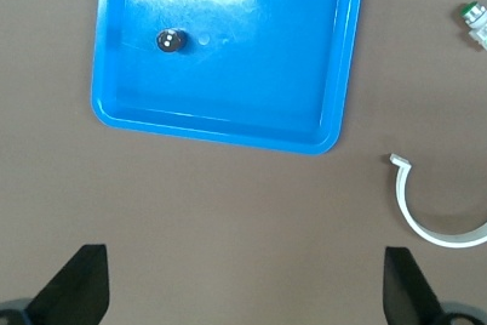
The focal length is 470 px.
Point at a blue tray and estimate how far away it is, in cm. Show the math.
Location: (262, 12)
Endpoints: (97, 21), (350, 56)
Apparent size = √((350 − 97)² + (56 − 21)²) = 255 px
Physical size ≈ 33.0 cm
Distance from the camera = focal length × physical size ÷ apparent size = 470 × 33.0 ÷ 255 = 60.8 cm
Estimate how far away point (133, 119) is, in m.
0.627
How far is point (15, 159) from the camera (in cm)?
66.5
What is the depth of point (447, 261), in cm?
66.5
